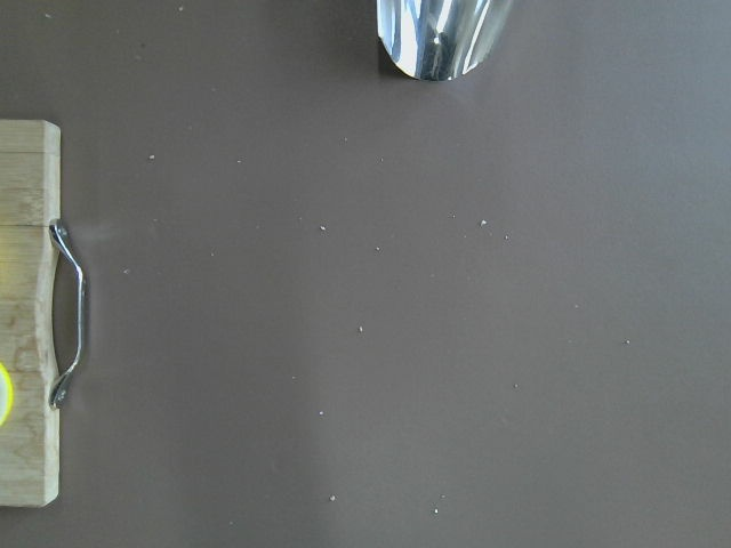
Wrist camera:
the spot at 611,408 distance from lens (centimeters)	34.2
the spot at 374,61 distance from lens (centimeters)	33.8
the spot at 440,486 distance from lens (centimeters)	34.2
